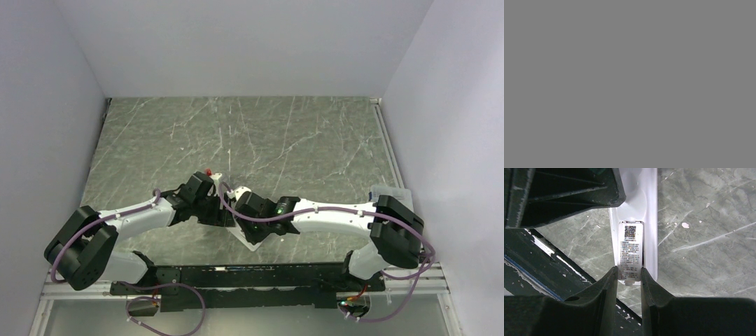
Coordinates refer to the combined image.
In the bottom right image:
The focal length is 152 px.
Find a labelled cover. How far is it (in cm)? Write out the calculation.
Position in the image: (630, 248)
Opposite edges: (629, 282), (631, 222)
Size in the image = √((631 − 629)² + (282 − 222)²) = 60 px
Physical size ≈ 5.6 cm
Depth = focal length × physical size / size in the image = 152 × 5.6 / 60 = 14.2 cm
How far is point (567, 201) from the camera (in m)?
0.095
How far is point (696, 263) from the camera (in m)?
0.176
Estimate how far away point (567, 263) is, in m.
0.206
